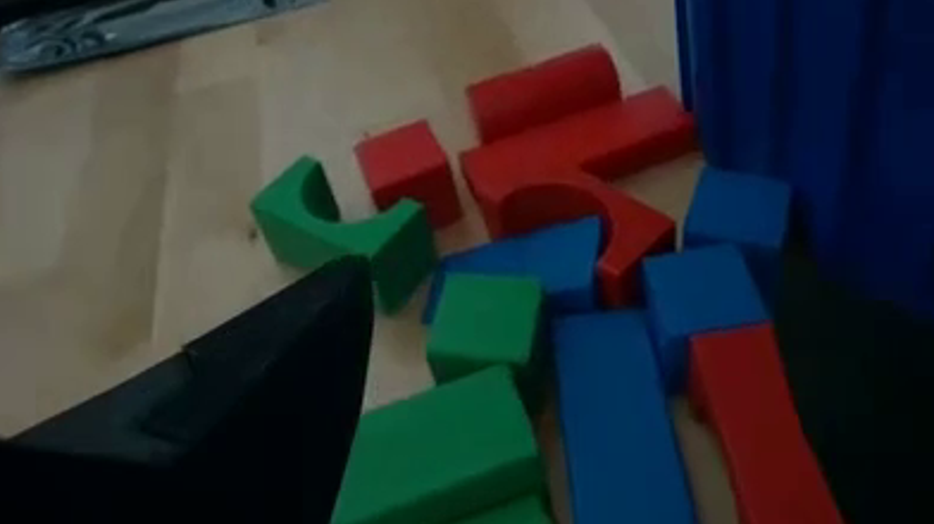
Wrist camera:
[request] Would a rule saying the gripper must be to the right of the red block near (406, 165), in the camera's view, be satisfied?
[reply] yes
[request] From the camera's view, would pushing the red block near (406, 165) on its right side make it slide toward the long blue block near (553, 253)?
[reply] no
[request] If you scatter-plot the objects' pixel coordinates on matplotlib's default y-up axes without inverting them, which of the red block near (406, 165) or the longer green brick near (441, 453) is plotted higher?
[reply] the longer green brick
